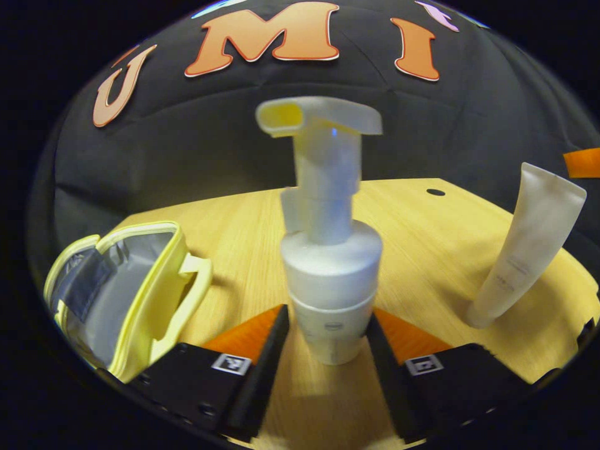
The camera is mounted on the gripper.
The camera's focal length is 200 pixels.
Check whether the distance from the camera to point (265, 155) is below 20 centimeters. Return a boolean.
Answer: false
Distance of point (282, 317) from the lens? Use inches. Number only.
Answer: 4.9
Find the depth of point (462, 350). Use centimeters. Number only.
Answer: 5.1
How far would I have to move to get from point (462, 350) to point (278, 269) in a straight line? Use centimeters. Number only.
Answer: 21.8
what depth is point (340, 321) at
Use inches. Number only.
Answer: 3.4
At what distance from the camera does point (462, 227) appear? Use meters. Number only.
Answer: 0.286
